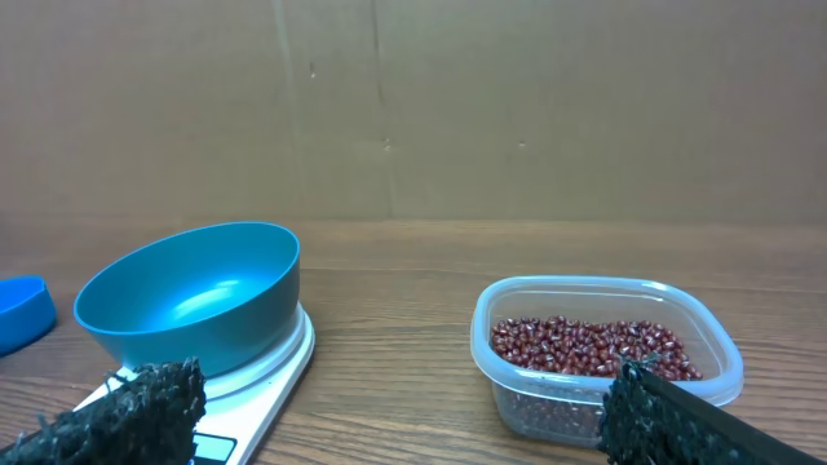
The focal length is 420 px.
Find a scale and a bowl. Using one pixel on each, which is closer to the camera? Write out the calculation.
Scale: at (248, 393), depth ≈ 31.3 cm
Bowl: at (197, 297), depth ≈ 39.7 cm
Depths: 31.3 < 39.7
Answer: scale
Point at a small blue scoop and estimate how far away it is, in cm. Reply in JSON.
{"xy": [27, 305], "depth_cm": 41.9}
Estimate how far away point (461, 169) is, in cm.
60.0
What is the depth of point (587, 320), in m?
0.33
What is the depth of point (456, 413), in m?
0.31
